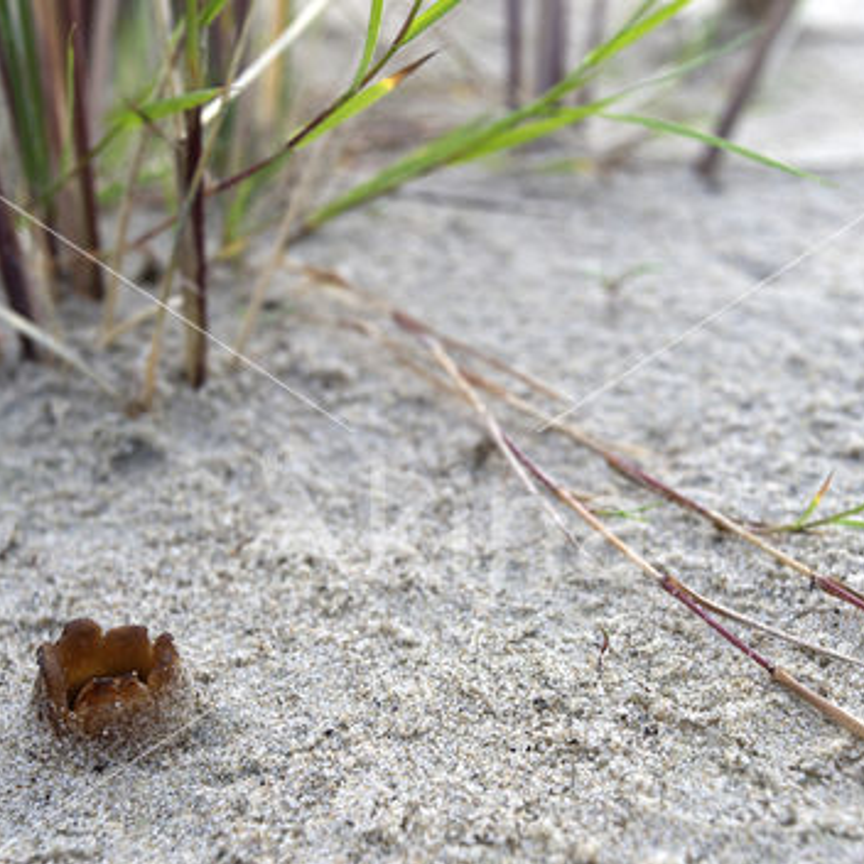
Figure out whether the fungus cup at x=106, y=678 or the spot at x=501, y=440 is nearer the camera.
The fungus cup at x=106, y=678.
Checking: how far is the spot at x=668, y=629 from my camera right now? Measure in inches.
Approximately 9.4 in.
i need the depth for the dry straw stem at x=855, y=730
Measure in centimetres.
Approximately 21.6 cm.
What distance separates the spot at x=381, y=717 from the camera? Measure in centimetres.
Approximately 22.6 cm.
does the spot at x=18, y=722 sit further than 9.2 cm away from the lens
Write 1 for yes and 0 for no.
1
